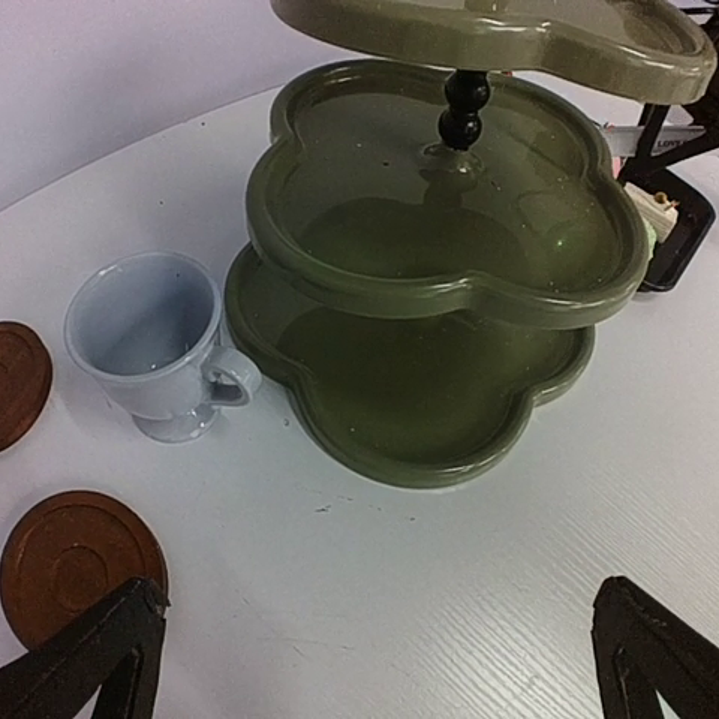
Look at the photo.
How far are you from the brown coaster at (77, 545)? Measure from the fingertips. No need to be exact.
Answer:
24 cm away.
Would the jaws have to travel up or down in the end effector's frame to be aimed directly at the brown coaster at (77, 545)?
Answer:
Shift down.
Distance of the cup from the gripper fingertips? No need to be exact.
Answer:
The cup is 25 cm away.
